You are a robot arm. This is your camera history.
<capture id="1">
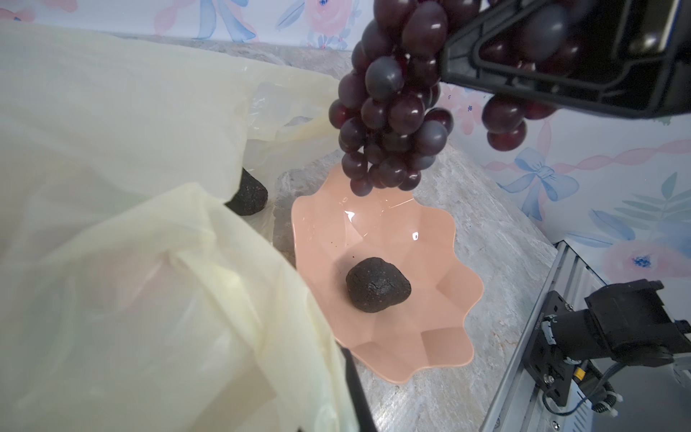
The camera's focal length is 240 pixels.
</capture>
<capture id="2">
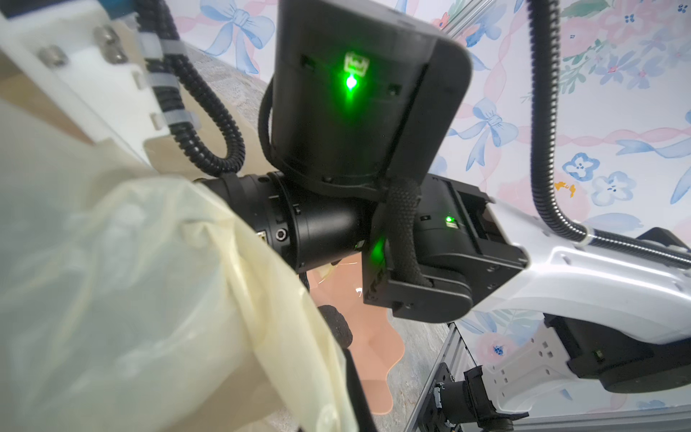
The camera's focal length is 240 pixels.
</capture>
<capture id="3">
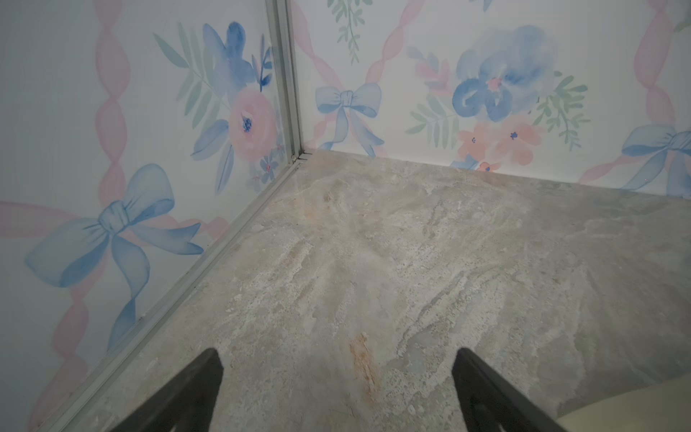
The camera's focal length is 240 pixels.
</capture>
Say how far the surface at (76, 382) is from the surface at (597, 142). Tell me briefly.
About 79.6 cm apart.
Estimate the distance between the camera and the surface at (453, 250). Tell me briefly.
Roughly 31.8 cm from the viewpoint.
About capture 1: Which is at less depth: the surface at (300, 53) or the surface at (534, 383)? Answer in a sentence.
The surface at (534, 383) is the nearer one.
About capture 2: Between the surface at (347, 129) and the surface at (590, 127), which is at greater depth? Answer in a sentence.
The surface at (590, 127) is deeper.
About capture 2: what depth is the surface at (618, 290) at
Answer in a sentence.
That's 15.0 cm.
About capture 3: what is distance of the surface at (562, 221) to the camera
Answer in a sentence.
I'd say 36.1 cm.
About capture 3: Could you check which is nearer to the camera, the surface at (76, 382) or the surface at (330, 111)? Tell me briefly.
The surface at (76, 382), by the look of it.
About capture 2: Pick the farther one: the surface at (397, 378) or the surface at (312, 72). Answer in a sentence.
I'd go with the surface at (397, 378).
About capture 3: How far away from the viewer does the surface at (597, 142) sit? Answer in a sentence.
The surface at (597, 142) sits about 42.7 cm away.
